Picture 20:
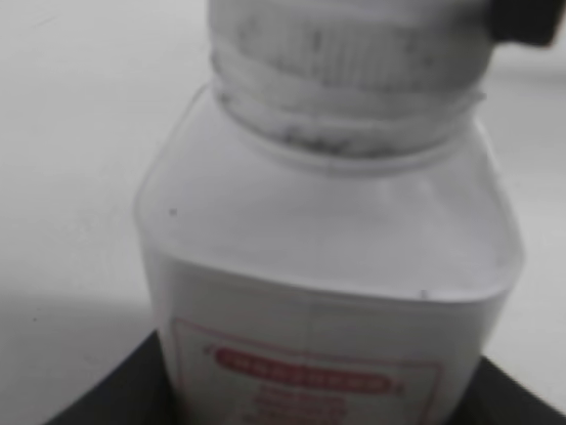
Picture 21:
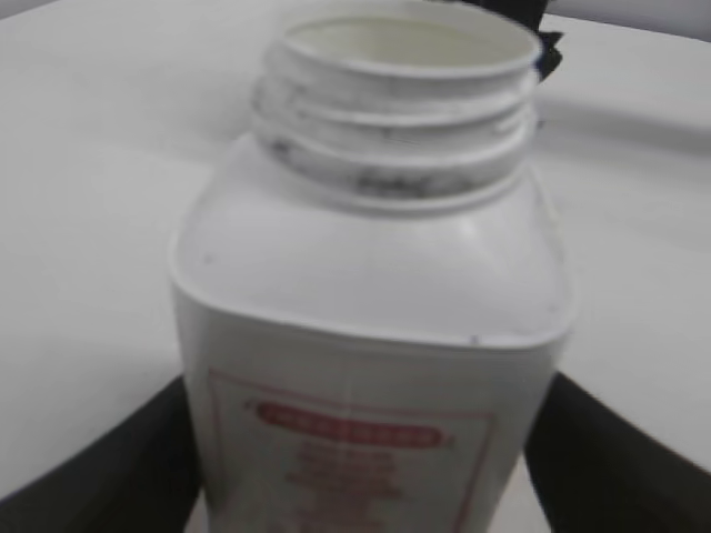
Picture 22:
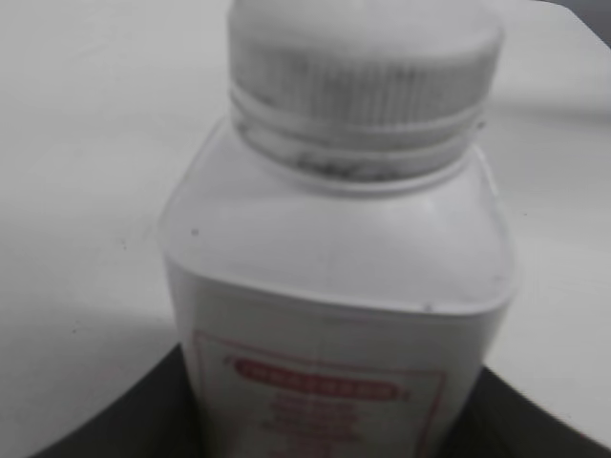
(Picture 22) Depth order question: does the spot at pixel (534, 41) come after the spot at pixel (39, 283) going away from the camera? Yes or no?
yes

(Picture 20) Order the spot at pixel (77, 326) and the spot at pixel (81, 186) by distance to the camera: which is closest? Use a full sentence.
Between the spot at pixel (77, 326) and the spot at pixel (81, 186), the lens is nearest to the spot at pixel (77, 326).

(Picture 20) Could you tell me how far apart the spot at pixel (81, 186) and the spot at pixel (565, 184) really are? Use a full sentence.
A string stretched from the spot at pixel (81, 186) to the spot at pixel (565, 184) would measure 204 millimetres.

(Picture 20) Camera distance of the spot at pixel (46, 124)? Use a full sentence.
Seen from the camera, the spot at pixel (46, 124) lies at a depth of 232 millimetres.

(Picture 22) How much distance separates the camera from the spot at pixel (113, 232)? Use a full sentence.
The range from the camera to the spot at pixel (113, 232) is 190 millimetres.

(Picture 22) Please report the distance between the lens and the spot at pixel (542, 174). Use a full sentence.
The spot at pixel (542, 174) is at a depth of 245 millimetres.

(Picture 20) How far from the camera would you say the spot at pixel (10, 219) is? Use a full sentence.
The spot at pixel (10, 219) is at a depth of 186 millimetres.

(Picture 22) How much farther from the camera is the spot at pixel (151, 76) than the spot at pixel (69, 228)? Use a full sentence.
Along the optical axis, the spot at pixel (151, 76) is offset behind the spot at pixel (69, 228) by 110 millimetres.

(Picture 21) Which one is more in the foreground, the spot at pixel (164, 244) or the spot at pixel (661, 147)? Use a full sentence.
Of the spot at pixel (164, 244) and the spot at pixel (661, 147), nearest the camera position is the spot at pixel (164, 244).

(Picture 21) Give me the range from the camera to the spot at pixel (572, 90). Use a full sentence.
The camera's distance to the spot at pixel (572, 90) comes out to 362 millimetres.

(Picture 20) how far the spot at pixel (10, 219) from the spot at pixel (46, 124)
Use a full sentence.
From the spot at pixel (10, 219) to the spot at pixel (46, 124) it is 64 millimetres.

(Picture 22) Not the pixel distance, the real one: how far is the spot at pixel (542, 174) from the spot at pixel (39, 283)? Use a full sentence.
The direct distance between the spot at pixel (542, 174) and the spot at pixel (39, 283) works out to 235 millimetres.

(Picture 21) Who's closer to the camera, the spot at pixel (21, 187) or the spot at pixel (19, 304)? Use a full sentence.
Between the spot at pixel (21, 187) and the spot at pixel (19, 304), the one that comes first in depth is the spot at pixel (19, 304).

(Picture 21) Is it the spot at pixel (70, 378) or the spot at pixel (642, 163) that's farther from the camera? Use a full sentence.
Of the spot at pixel (70, 378) and the spot at pixel (642, 163), the one with the larger depth is the spot at pixel (642, 163).

